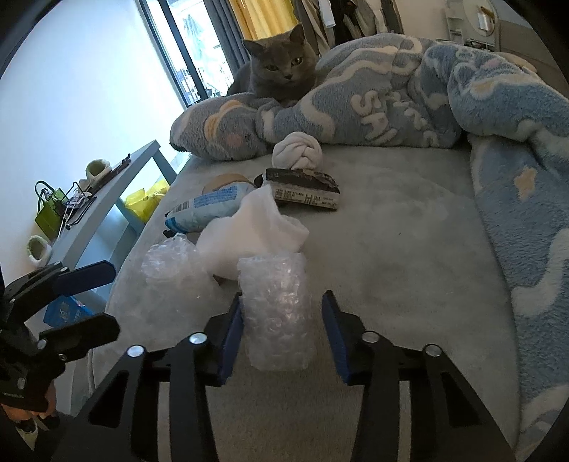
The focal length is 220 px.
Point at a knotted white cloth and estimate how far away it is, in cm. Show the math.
Position in the image: (297, 153)
Edges: (273, 149), (322, 151)
Apparent size = sqrt((322 - 273)^2 + (151 - 149)^2) = 49 px
Physical size ≈ 5.6 cm
Distance from the camera = focal length * physical size / apparent size = 220 * 5.6 / 49 = 25.1 cm
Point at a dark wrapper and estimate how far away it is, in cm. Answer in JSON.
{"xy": [302, 188], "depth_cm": 19.1}
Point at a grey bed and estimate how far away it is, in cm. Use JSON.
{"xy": [391, 231], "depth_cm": 16.4}
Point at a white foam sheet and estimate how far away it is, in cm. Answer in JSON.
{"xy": [249, 235], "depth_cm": 12.8}
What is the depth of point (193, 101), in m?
1.90
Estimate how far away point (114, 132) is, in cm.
100.1
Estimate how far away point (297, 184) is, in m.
0.19
